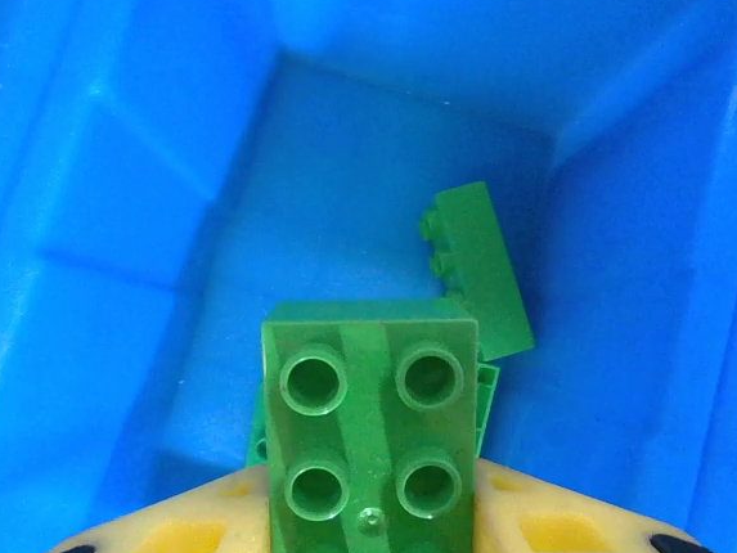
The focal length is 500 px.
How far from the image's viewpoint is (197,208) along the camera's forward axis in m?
0.18

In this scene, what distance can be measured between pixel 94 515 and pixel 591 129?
0.721ft

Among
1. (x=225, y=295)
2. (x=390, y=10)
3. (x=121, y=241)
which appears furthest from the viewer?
(x=225, y=295)

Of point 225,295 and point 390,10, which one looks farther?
point 225,295

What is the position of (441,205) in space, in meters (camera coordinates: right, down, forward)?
(0.027, -0.026, 0.184)

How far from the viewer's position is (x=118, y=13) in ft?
0.35

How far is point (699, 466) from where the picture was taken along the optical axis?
3.93 inches

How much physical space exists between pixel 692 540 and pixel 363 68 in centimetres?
19.2

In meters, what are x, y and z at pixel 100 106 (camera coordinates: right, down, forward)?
(-0.059, -0.037, 0.109)

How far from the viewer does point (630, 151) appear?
0.15 m

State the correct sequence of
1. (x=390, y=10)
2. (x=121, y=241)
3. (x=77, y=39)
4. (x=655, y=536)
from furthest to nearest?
(x=390, y=10) → (x=121, y=241) → (x=77, y=39) → (x=655, y=536)

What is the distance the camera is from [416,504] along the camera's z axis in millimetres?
73

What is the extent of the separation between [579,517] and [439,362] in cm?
2.9

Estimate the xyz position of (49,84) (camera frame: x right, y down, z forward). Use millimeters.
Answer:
(-68, -41, 105)

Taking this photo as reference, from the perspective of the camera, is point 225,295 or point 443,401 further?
point 225,295

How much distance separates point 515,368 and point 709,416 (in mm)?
87

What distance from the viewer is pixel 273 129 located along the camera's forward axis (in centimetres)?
21.7

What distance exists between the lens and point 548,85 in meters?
0.18

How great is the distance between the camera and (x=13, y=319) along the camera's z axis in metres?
0.10

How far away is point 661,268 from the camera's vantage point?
0.379 ft

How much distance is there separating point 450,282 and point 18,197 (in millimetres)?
139

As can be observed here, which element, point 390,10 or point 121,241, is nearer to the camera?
point 121,241

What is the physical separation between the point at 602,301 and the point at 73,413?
149mm
